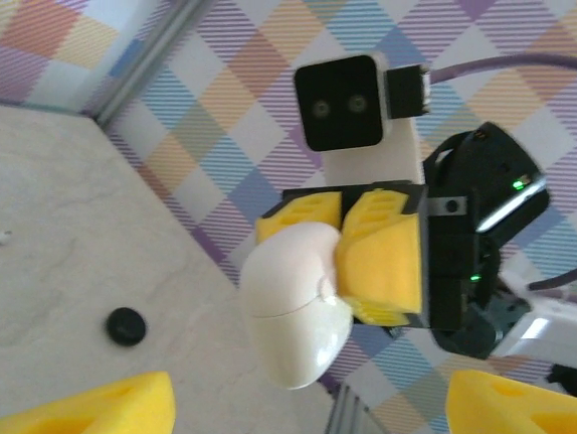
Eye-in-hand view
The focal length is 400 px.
Edge to edge, the black earbud near column 125, row 325 spans 5 cm.
Checking the white charging case near column 296, row 307 against the black earbud near column 125, row 325, the one with less depth is the white charging case.
The black earbud near column 125, row 325 and the white charging case near column 296, row 307 sit about 42 cm from each other.
